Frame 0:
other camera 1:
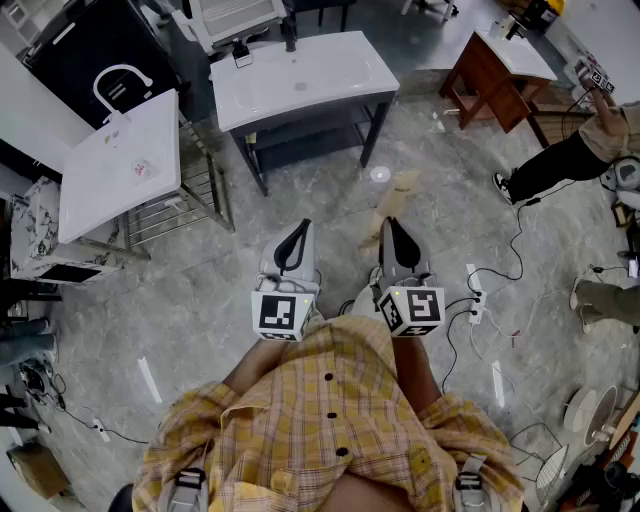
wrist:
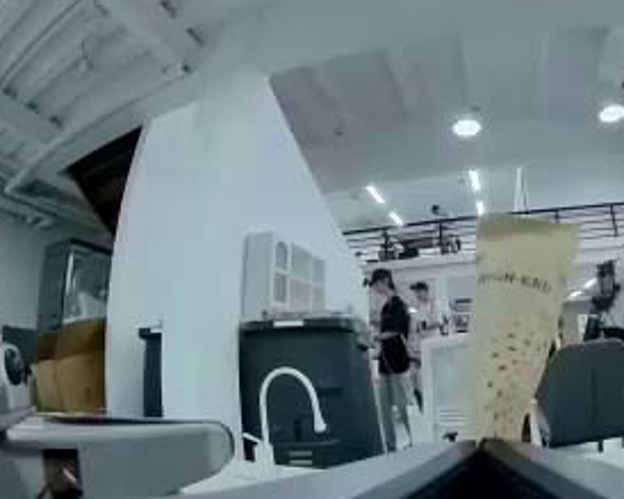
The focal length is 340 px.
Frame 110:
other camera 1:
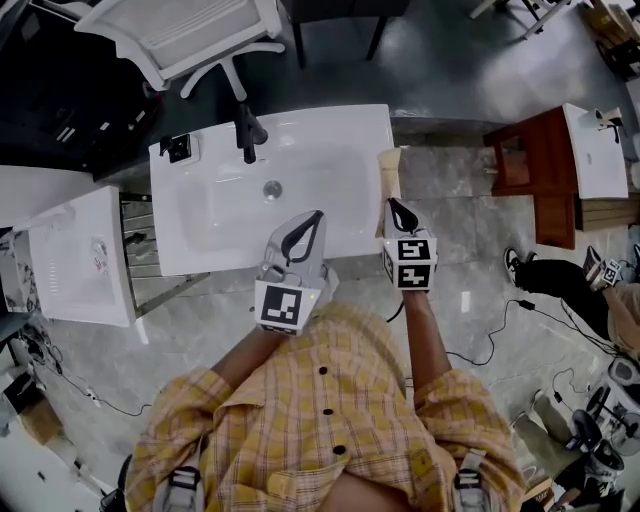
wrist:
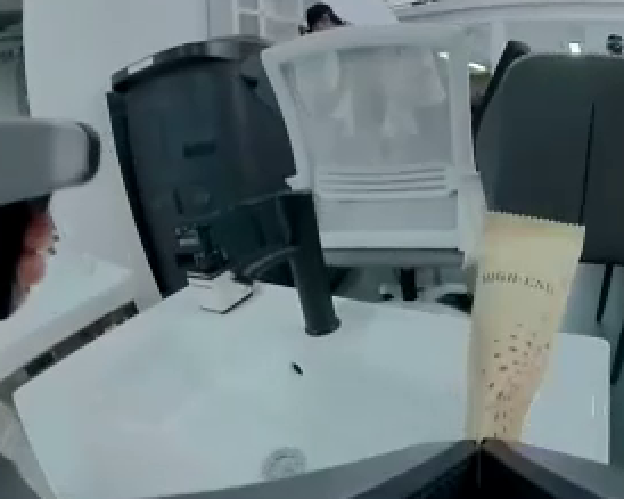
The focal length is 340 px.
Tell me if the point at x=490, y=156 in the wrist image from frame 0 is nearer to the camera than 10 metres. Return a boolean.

True

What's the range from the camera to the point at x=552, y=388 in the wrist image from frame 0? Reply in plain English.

The point at x=552, y=388 in the wrist image from frame 0 sits 0.96 metres from the camera.

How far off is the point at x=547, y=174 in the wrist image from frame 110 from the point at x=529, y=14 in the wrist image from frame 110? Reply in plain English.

The distance from the point at x=529, y=14 in the wrist image from frame 110 to the point at x=547, y=174 in the wrist image from frame 110 is 5.68 metres.

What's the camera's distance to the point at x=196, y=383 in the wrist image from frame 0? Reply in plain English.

Along the camera's viewing axis, the point at x=196, y=383 in the wrist image from frame 0 is 1.39 metres out.

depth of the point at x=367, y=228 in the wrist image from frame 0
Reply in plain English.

In camera coordinates, the point at x=367, y=228 in the wrist image from frame 0 has a depth of 7.24 metres.

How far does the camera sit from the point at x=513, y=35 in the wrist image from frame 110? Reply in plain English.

From the lens, the point at x=513, y=35 in the wrist image from frame 110 is about 4.37 metres away.

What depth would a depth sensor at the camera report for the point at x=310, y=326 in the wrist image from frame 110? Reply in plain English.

The depth of the point at x=310, y=326 in the wrist image from frame 110 is 0.44 metres.

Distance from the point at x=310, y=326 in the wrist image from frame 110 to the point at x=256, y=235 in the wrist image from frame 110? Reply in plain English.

A straight line from the point at x=256, y=235 in the wrist image from frame 110 to the point at x=310, y=326 in the wrist image from frame 110 would be 0.80 metres long.

